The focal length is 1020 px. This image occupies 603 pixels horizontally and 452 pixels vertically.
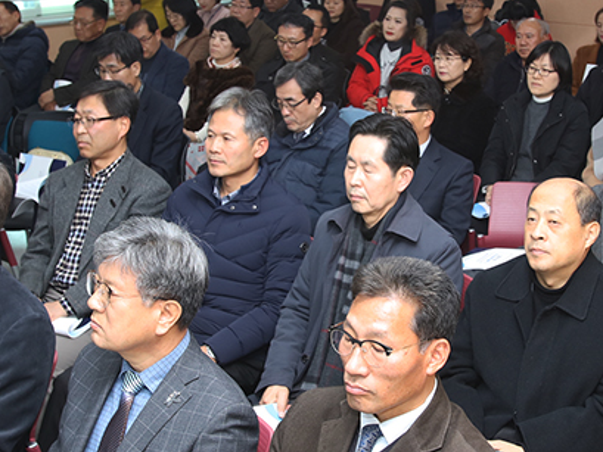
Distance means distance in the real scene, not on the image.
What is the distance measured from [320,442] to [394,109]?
2.47 meters

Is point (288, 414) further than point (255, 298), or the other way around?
point (255, 298)

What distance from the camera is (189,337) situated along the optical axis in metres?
2.36

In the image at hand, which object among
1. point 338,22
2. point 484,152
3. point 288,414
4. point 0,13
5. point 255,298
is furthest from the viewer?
point 338,22

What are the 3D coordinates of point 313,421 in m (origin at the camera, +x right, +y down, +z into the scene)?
(0.02, 0.42, 2.16)

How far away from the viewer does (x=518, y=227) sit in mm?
4197

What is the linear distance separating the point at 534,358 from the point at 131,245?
118cm

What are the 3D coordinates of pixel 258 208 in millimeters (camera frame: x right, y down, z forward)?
(-152, -61, 3586)

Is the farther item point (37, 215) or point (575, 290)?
point (37, 215)

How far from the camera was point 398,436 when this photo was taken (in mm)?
2068

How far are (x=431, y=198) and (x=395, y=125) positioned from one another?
0.93 meters

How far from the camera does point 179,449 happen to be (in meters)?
2.13

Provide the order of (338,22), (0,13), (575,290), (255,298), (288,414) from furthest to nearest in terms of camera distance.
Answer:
(338,22) → (0,13) → (255,298) → (575,290) → (288,414)

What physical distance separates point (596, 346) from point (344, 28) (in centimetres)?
724

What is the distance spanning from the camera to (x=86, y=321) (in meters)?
3.57

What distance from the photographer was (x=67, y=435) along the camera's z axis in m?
2.34

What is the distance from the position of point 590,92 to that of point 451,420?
204 inches

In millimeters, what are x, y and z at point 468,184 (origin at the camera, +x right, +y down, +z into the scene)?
(669, -163, 4242)

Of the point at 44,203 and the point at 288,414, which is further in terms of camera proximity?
the point at 44,203

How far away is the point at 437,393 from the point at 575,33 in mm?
9455

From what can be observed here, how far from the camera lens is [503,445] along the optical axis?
106 inches

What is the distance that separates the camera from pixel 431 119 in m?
4.42

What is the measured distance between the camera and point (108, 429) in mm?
2292
